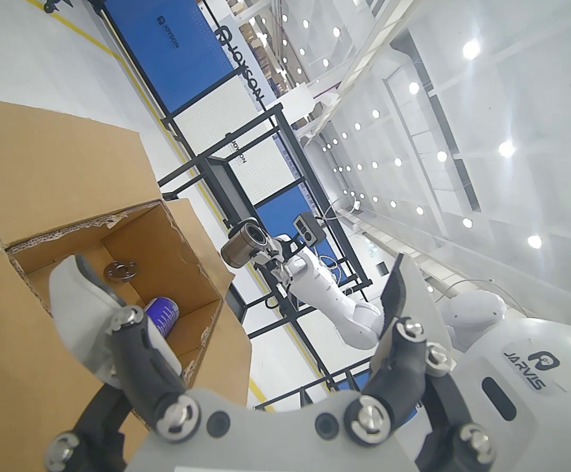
**Question:** Camera-to-surface at (510,202) range?
A. 450.8 centimetres
B. 215.0 centimetres
**Answer:** A

**Question:** What is the Euclidean distance between the surface at (217,176) and the surface at (288,36)?
A. 1011.4 centimetres
B. 665.9 centimetres
**Answer:** B

**Question:** How far does the camera sit from the surface at (288,36)?
A. 591.3 centimetres
B. 1525.0 centimetres
C. 949.6 centimetres
**Answer:** A

**Question:** Length of the straight line joining the surface at (60,460) and the surface at (510,202)?
A. 1083.9 centimetres
B. 606.3 centimetres
**Answer:** B

**Question:** distance between the surface at (214,259) and the surface at (179,94)?
A. 1100.8 centimetres
B. 572.0 centimetres
C. 297.2 centimetres
**Answer:** C

**Question:** Depth to the surface at (214,259), please.
A. 56.8 centimetres
B. 33.1 centimetres
**Answer:** A

